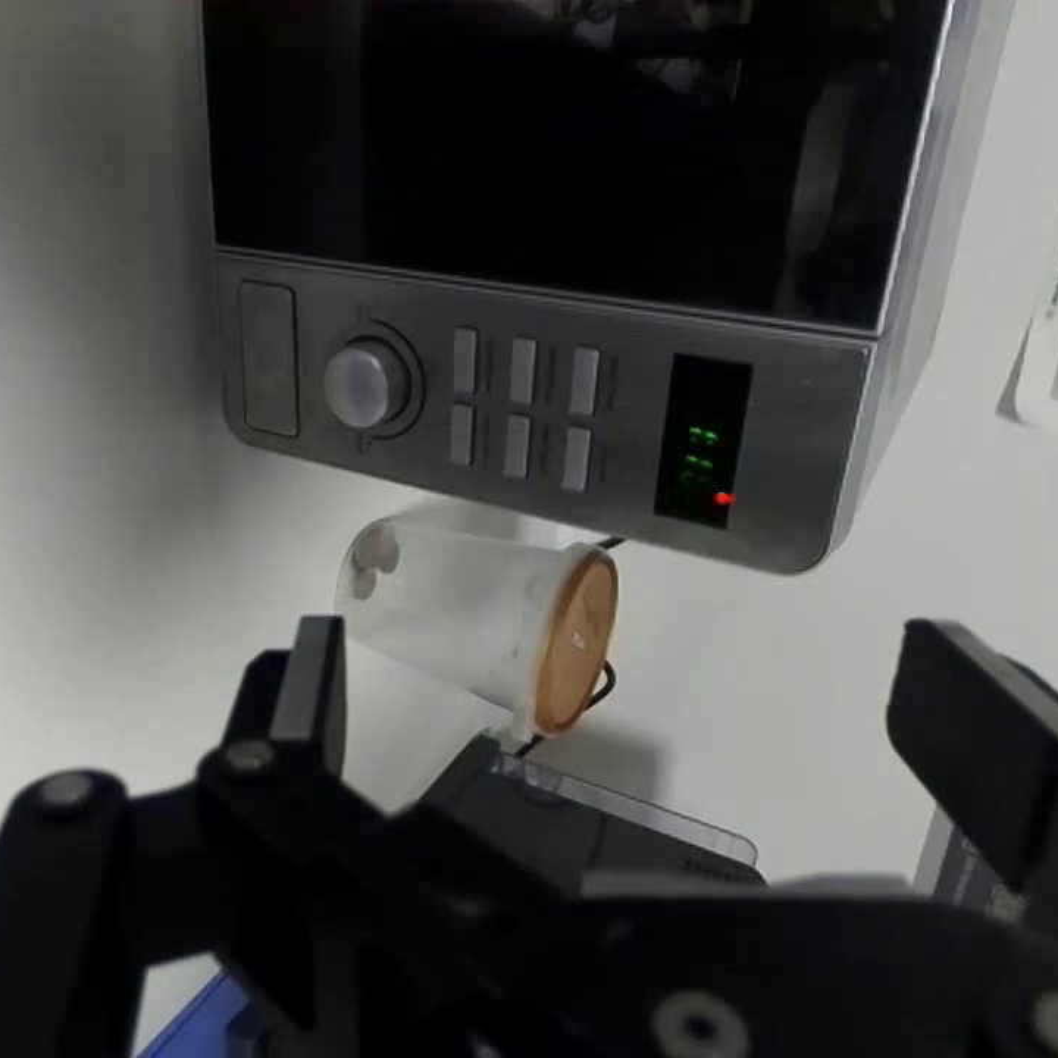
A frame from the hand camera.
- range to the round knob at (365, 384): 14.1 in
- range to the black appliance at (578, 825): 29.7 in
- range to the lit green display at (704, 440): 12.3 in
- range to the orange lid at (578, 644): 20.7 in
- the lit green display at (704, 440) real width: 0.9 in
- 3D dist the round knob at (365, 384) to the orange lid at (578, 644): 8.6 in
